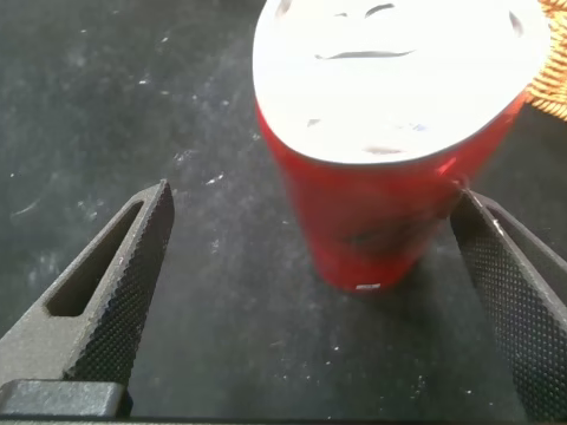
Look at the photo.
- Point (177, 64) closer than 600 millimeters to the lens?
- yes
- please estimate depth for point (248, 26)
- 272 millimeters
- Need depth of point (34, 61) from the camera.
- 290 millimeters
- I'd like to know which is nearer the camera: point (473, 366) or point (395, 157).
- point (395, 157)
- What's the depth of point (546, 105) in this frame?
- 215 millimeters
